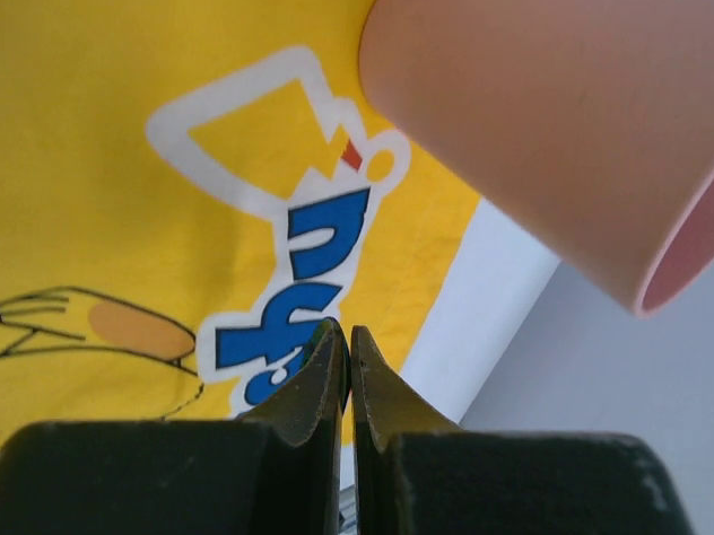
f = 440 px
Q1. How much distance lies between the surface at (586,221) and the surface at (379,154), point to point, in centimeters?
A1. 11.6 centimeters.

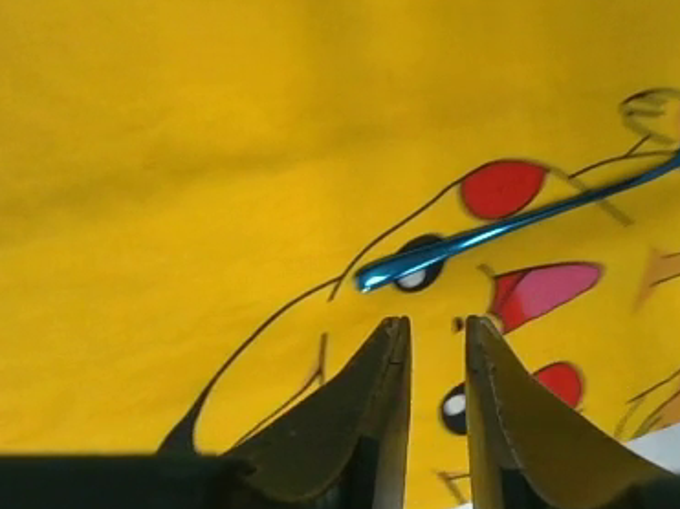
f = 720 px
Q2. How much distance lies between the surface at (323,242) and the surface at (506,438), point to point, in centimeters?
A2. 20.1 centimeters.

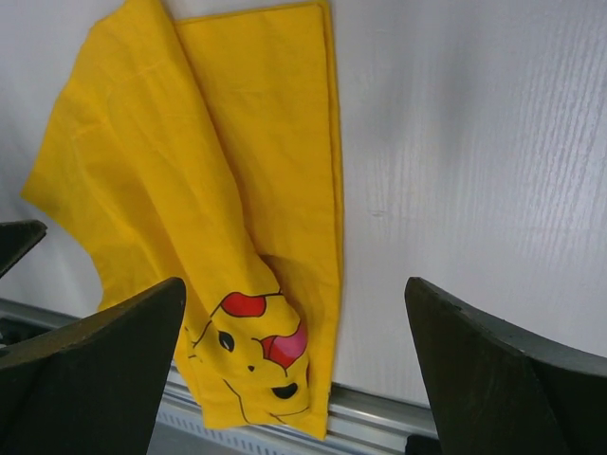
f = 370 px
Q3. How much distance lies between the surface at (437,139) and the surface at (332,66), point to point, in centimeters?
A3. 7.5 centimeters.

